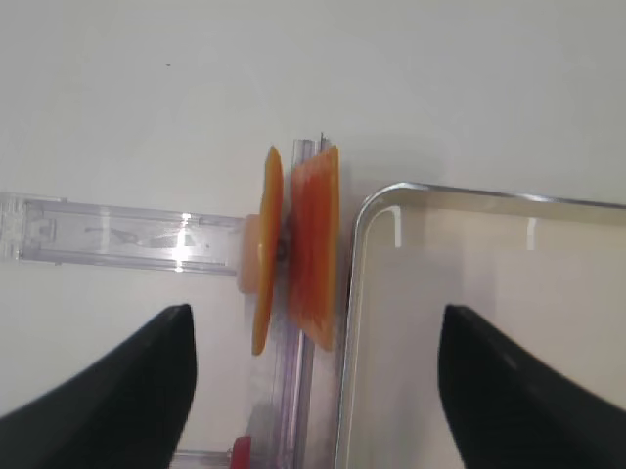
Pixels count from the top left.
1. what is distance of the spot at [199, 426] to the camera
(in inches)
11.2 inches or so.
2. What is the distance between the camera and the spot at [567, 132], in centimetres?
It's roughly 30.3 centimetres from the lens.
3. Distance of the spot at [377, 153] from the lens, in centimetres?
I'd estimate 29.8 centimetres.
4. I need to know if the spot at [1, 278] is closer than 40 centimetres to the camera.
Yep.
